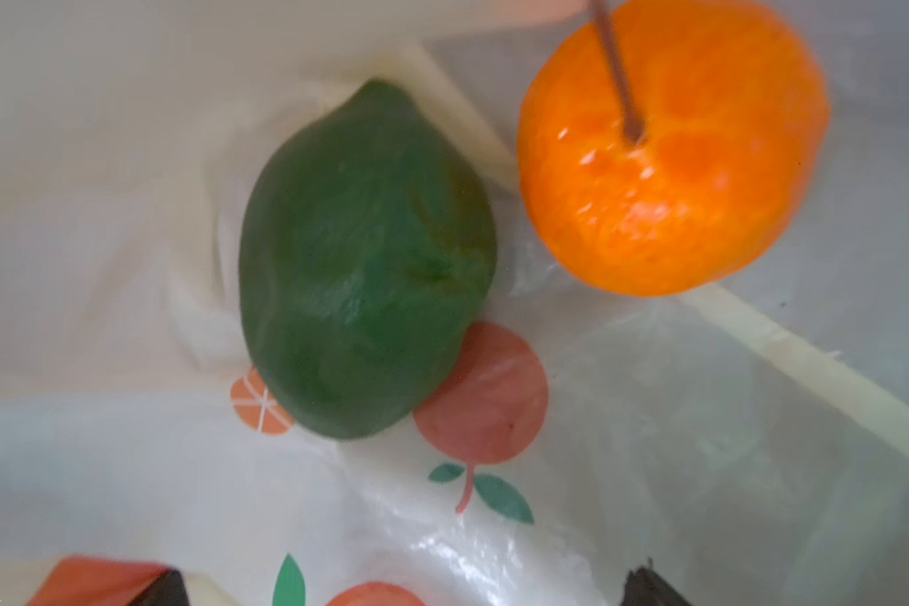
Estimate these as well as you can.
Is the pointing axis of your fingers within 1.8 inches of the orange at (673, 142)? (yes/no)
no

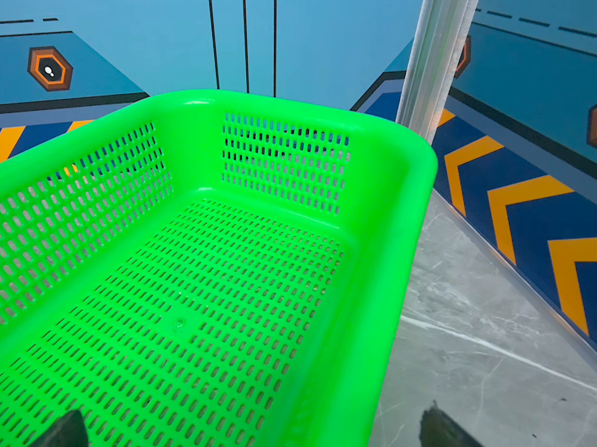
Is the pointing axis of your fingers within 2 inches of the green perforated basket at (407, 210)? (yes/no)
no

